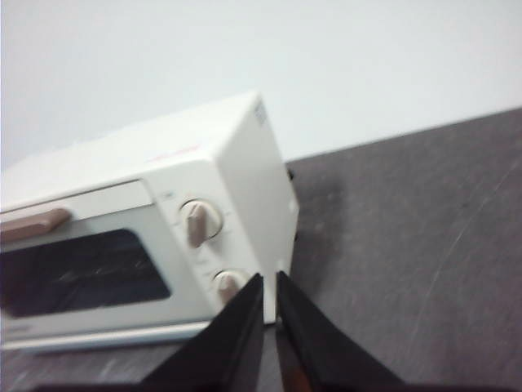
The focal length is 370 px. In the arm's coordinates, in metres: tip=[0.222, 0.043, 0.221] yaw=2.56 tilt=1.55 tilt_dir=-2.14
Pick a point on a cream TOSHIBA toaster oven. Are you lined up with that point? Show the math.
Cream TOSHIBA toaster oven: pixel (136, 228)
Going straight down, the gripper lands: below the picture
Error right in the picture ≈ -0.134 m
Error up in the picture ≈ 0.182 m
Picture right, in the arm's axes = (cos(yaw), sin(yaw)) = (cos(2.56), sin(2.56)) = (-0.836, 0.549)
Picture up, in the arm's axes = (-sin(yaw), cos(yaw)) = (-0.549, -0.836)
Move = error right · picture right + error up · picture up = -0.134 · (-0.836, 0.549) + 0.182 · (-0.549, -0.836) = (0.012, -0.226) m
New position = tip + move = (0.222, 0.043) + (0.012, -0.226) = (0.234, -0.183) m
Distance to move = √(0.012² + (-0.226)²) = 0.226 m
Lined up (within 0.02 m)? 0.226 ≥ 0.02, so no
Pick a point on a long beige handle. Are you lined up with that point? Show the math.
Long beige handle: pixel (41, 224)
Going straight down, the gripper lands: below the picture
Error right in the picture ≈ -0.192 m
Error up in the picture ≈ 0.161 m
Picture right, in the arm's axes = (cos(yaw), sin(yaw)) = (cos(2.56), sin(2.56)) = (-0.836, 0.549)
Picture up, in the arm's axes = (-sin(yaw), cos(yaw)) = (-0.549, -0.836)
Move = error right · picture right + error up · picture up = -0.192 · (-0.836, 0.549) + 0.161 · (-0.549, -0.836) = (0.072, -0.240) m
New position = tip + move = (0.222, 0.043) + (0.072, -0.240) = (0.294, -0.197) m
Distance to move = √(0.072² + (-0.240)²) = 0.251 m
Lined up (within 0.02 m)? 0.251 ≥ 0.02, so no
